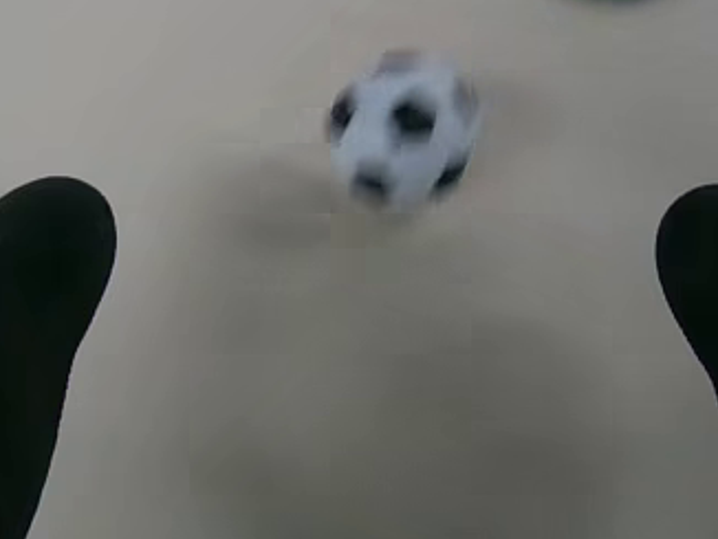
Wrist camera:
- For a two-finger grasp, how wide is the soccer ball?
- 2.5 cm
